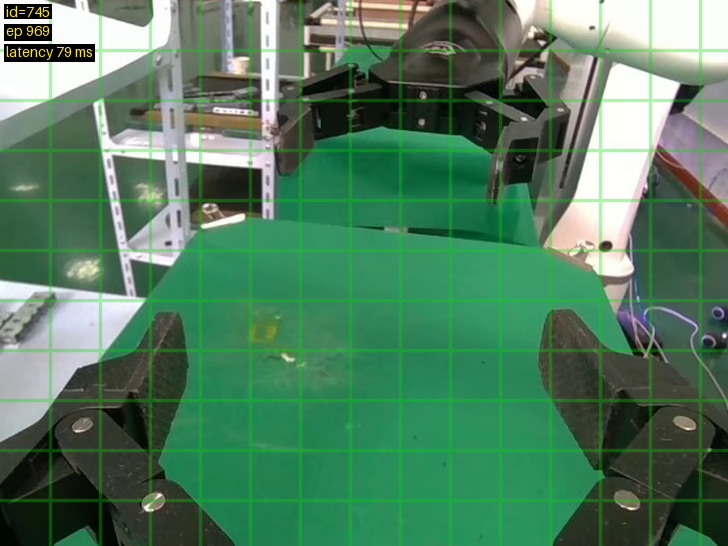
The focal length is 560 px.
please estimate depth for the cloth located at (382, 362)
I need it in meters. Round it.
Depth: 0.57 m.
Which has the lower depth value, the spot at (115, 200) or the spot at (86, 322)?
Pretty sure it's the spot at (86, 322).
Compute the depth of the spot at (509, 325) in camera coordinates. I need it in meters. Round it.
Approximately 0.64 m.
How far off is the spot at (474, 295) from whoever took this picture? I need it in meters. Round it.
0.68 m, roughly.
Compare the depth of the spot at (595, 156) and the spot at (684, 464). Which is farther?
That's the spot at (595, 156).
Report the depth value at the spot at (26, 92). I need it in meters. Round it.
Approximately 0.42 m.
